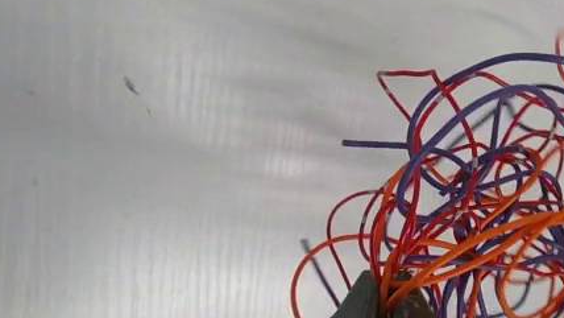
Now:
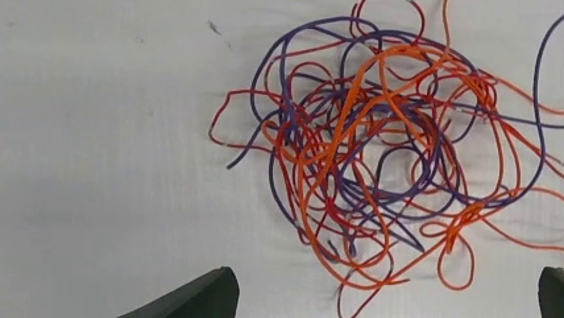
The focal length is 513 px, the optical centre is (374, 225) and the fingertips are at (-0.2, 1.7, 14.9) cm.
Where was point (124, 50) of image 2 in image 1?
[3, 105]
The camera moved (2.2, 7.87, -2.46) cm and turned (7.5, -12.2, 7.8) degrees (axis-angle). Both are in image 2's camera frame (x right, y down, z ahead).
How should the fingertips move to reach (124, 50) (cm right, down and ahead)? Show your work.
In image 1: (3, 105)
Lens distortion: small
Without the rotation = (3, 105) rotated by (-7.5, 12.2, -7.8) degrees = (146, 221)
Shift in y = 221 - 50 = 171 px
Pixels from centre = 221 - 225 = -4 px
Depth = (focal length * move down - pixels from centre * move ahead) / shift = (513 * 7.87 - (-4) * (-2.46)) / 171 = (4037.31 - 9.84) / 171 = 4027.47 / 171 = 23.6 cm
Right of the camera = (x - centre x) * depth / focal length = (124 - 374) * 23.6 / 513 = -11.5 cm
Down from the camera = (y - centre y) * depth / focal length = (50 - 225) * 23.6 / 513 = -8.1 cm
From the fingertips = (right, down, depth) - fingertips = (-11.5, -8.1, 23.6) - (-0.2, 1.7, 14.9) = (-11.3, -9.8, 8.7) cm
Between the fingers? no
